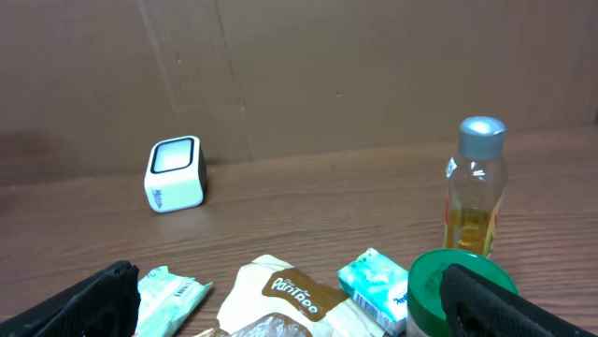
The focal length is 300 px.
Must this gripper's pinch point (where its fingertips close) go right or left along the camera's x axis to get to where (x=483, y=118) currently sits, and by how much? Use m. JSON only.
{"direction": "right", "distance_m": 0.147}

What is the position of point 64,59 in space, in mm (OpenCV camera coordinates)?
(-463, -215, 600)

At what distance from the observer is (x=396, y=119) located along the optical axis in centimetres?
58.8

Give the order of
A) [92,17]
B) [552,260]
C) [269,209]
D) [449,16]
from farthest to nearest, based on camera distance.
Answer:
[92,17] → [449,16] → [269,209] → [552,260]

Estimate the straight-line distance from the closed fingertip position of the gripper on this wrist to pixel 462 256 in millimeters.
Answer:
176

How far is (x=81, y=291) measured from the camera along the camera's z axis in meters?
0.072

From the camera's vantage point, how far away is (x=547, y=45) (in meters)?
0.510

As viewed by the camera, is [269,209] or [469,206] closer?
[469,206]

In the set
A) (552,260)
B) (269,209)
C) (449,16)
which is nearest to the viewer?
(552,260)

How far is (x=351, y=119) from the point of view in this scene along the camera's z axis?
0.595 meters

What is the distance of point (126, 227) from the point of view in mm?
487

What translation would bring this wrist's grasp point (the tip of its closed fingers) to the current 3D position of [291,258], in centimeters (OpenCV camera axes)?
(-0.5, 7.5, 26.9)

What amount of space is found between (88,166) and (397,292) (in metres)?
0.738

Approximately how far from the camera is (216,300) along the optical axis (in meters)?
0.324

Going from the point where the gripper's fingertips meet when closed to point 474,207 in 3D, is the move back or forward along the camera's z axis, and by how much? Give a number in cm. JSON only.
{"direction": "forward", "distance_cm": 15.0}

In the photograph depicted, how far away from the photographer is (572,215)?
35.6 cm

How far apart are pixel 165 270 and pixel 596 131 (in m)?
0.733

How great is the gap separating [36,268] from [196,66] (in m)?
0.409

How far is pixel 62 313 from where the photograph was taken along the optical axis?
2.54 inches

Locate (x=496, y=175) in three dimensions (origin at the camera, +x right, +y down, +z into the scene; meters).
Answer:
(0.158, 0.006, 0.237)

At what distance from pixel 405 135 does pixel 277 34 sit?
1.020 ft

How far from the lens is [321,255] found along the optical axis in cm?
36.2

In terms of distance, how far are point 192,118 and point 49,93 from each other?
0.315 meters

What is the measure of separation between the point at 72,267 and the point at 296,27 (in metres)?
0.506

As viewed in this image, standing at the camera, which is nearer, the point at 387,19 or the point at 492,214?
the point at 492,214

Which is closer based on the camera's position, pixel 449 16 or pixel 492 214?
pixel 492 214

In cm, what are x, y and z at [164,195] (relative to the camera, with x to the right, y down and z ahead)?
(-21.5, 4.6, 49.4)
